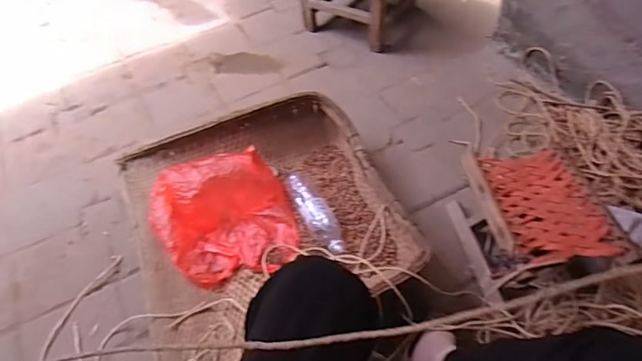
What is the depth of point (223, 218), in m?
0.969
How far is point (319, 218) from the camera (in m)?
1.023
